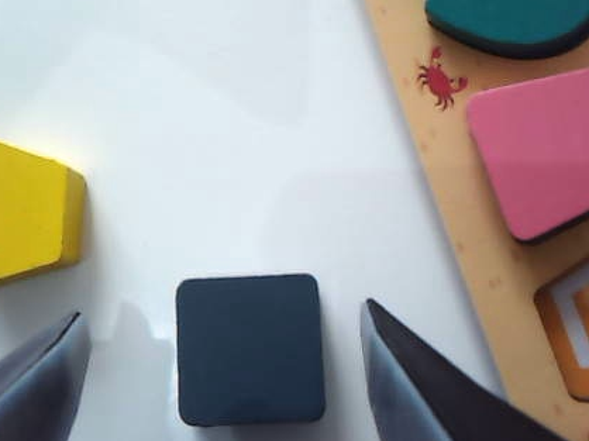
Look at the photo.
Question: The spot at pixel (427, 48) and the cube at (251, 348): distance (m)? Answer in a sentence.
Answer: That's roughly 0.082 meters.

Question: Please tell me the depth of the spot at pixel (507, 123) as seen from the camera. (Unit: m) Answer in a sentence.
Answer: I'd say 0.141 meters.

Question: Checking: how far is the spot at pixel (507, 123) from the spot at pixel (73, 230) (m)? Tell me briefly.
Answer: Roughly 0.104 meters in a straight line.

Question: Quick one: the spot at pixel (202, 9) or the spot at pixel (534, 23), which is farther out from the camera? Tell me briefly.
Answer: The spot at pixel (202, 9).

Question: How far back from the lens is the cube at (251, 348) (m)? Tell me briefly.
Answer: 0.145 meters or so.

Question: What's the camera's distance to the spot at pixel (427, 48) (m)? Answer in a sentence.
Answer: The depth is 0.154 meters.

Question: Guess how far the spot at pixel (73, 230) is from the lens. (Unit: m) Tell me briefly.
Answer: 0.154 meters.

